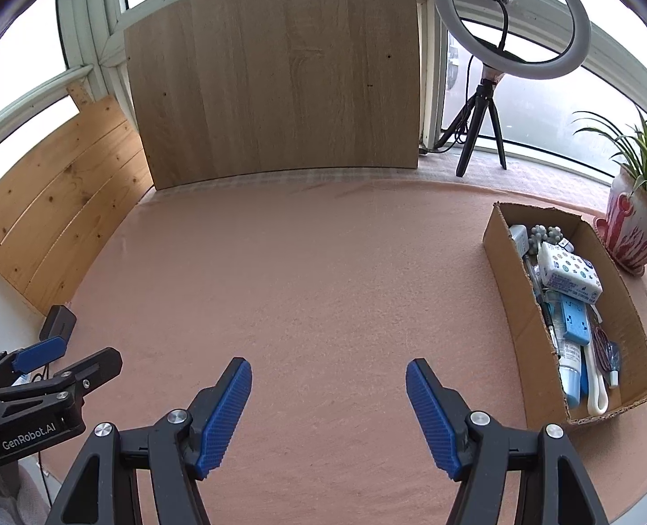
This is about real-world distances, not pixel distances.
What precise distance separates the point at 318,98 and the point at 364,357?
40.5cm

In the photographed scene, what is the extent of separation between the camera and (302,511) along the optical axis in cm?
14.8

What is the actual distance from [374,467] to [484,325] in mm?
176

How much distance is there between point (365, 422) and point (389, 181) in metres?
0.348

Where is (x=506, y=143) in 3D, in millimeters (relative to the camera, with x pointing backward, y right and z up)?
(-522, 443, 306)

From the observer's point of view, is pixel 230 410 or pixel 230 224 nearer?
pixel 230 410

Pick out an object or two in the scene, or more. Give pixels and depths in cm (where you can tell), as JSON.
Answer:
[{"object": "blue socket block", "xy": [574, 322]}, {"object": "dotted white pack", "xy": [569, 272]}, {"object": "cardboard box", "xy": [511, 289], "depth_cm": 23.5}, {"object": "tripod", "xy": [479, 113], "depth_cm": 38.0}, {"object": "pink cloth", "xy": [317, 284], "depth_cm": 30.3}, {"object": "white tube", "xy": [569, 369]}]

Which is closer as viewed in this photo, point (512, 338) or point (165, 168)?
point (512, 338)

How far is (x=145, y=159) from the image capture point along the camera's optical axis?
0.541 meters

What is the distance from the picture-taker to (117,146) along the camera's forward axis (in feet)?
1.493

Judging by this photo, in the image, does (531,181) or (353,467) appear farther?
(531,181)

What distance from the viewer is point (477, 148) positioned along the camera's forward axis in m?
0.523

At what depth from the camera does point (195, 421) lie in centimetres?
6.6

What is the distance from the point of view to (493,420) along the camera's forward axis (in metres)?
0.063

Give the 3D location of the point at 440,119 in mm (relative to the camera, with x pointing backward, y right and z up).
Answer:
(-484, 240, 306)

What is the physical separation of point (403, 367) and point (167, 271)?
326 millimetres

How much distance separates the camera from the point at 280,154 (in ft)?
1.570

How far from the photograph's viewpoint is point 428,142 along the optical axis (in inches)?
20.31
